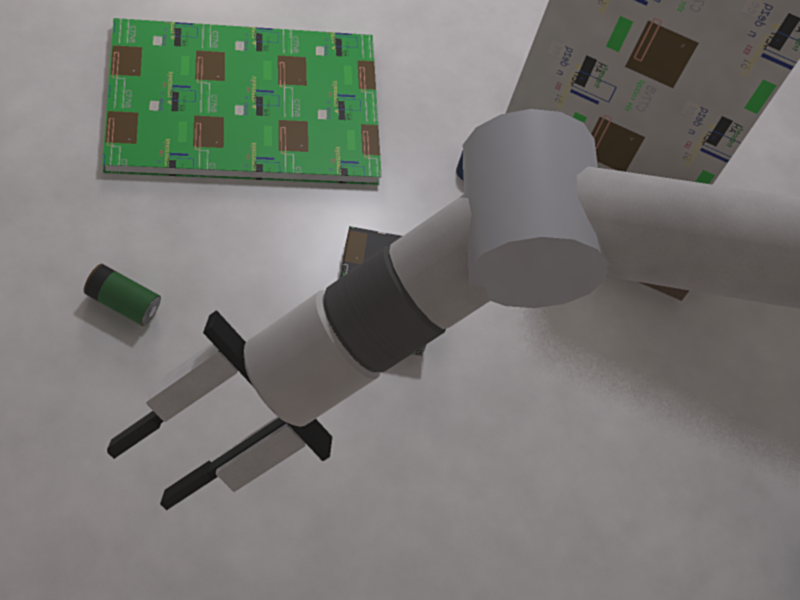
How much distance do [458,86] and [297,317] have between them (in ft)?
1.564

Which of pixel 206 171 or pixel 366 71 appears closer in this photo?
pixel 206 171

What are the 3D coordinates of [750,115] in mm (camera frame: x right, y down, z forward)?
(262, -138, 871)

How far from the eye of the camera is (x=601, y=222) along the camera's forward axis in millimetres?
547

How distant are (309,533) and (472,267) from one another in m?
0.321

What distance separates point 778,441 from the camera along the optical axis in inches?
35.50

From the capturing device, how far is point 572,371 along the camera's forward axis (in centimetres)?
90.2

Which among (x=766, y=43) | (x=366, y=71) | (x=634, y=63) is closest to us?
(x=766, y=43)

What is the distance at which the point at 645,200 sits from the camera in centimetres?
54.6

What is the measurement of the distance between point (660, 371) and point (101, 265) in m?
0.435

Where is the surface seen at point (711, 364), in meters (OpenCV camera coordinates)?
(0.247, 0.051, 0.926)

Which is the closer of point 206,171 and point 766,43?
point 766,43

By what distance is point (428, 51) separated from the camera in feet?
3.401

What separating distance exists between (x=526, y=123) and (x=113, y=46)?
516 millimetres

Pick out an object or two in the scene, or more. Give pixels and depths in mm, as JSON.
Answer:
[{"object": "battery", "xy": [122, 294], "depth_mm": 844}]

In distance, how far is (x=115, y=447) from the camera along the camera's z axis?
0.639 metres

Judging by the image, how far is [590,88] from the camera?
917mm

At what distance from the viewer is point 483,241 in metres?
0.548
